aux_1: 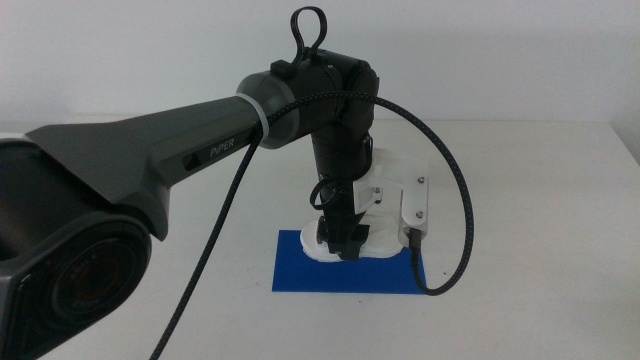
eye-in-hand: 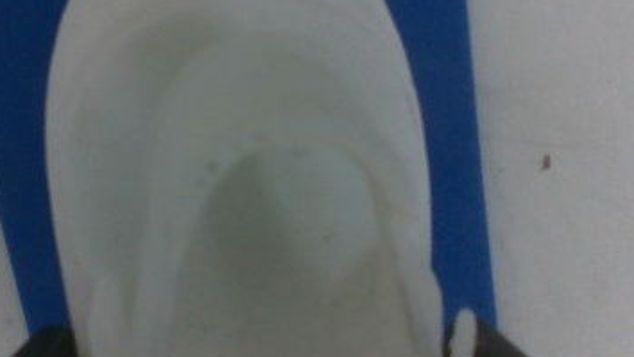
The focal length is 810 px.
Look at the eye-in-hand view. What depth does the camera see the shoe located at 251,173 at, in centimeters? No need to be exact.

14

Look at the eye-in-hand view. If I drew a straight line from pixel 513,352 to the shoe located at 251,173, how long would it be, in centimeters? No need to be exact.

5

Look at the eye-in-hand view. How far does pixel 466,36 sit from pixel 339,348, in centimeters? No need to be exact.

6

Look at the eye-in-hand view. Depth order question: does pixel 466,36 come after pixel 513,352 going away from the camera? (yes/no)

Yes

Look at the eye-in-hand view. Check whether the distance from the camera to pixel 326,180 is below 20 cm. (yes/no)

Yes

